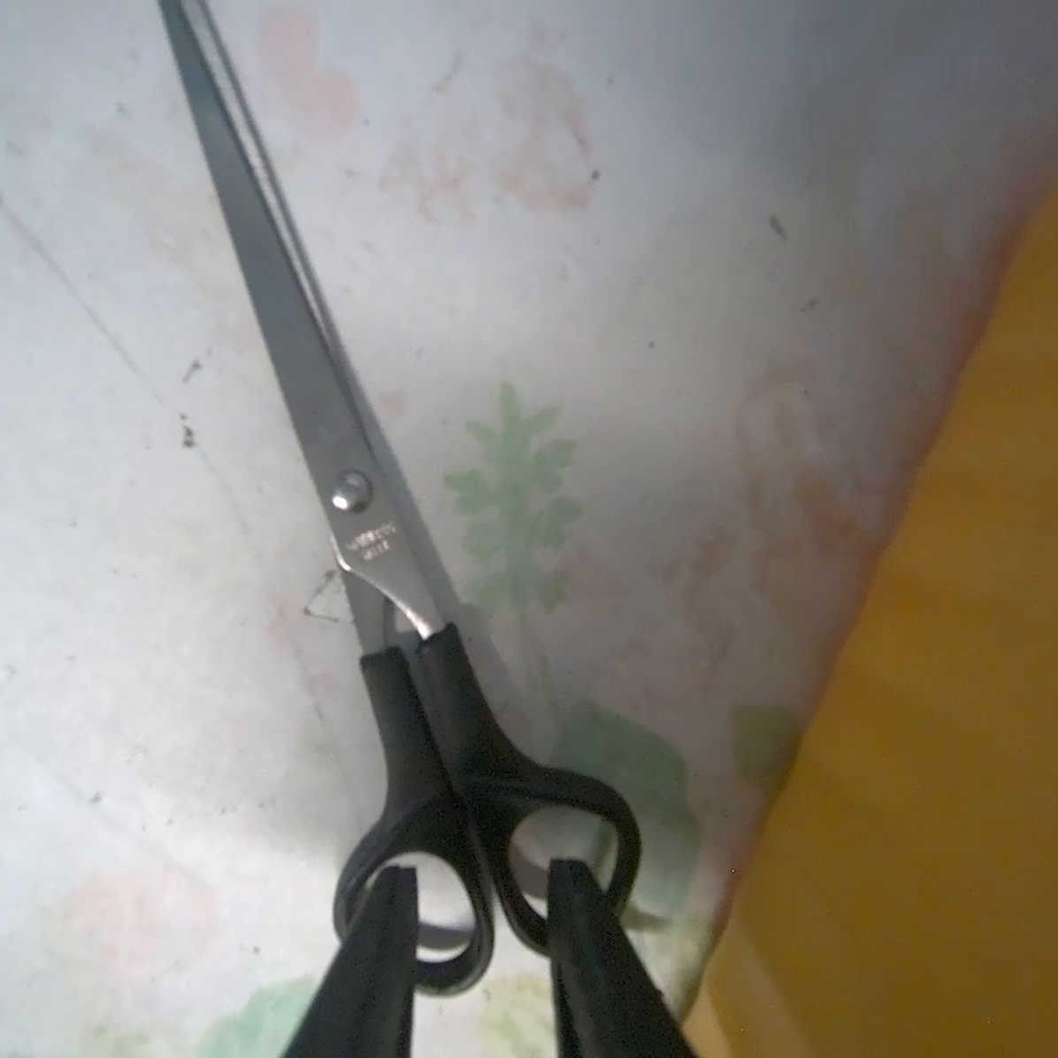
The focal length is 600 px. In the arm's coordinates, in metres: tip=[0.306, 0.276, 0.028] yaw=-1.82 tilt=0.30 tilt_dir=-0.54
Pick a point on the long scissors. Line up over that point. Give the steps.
Long scissors: pixel (346, 458)
Going straight down, the gripper lands at: (465, 853)
Gap right in the image ≈ -0.019 m
Gap up in the image ≈ 0.062 m
Image right, in the arm's axes = (cos(yaw), sin(yaw)) = (cos(-1.82), sin(-1.82)) = (-0.247, -0.969)
Image up, in the arm's axes = (-sin(yaw), cos(yaw)) = (0.969, -0.247)
Move = gap right · image right + gap up · image up = -0.019 · (-0.247, -0.969) + 0.062 · (0.969, -0.247) = (0.065, 0.003) m
Target = tip + move = (0.306, 0.276) + (0.065, 0.003) = (0.371, 0.279) m
Distance to move = √(0.065² + 0.003²) = 0.065 m
Lined up before moving (within 0.02 m)? 0.065 ≥ 0.02, so no
